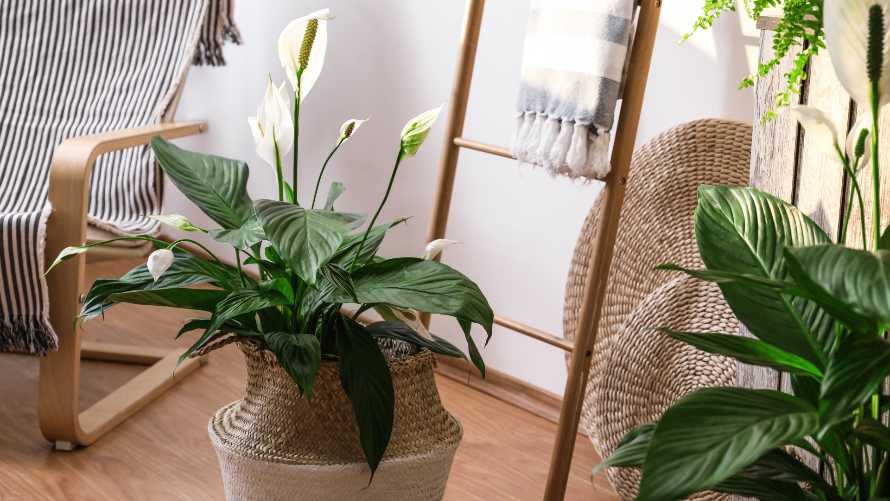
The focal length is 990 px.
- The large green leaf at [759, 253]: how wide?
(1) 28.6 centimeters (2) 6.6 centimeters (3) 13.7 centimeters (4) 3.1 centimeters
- (3) 13.7 centimeters
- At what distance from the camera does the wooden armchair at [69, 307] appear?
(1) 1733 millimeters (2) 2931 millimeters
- (1) 1733 millimeters
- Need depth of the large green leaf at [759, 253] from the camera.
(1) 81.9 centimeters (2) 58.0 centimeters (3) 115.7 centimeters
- (3) 115.7 centimeters
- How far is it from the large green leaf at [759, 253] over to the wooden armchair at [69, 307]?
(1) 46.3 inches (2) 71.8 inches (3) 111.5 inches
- (1) 46.3 inches
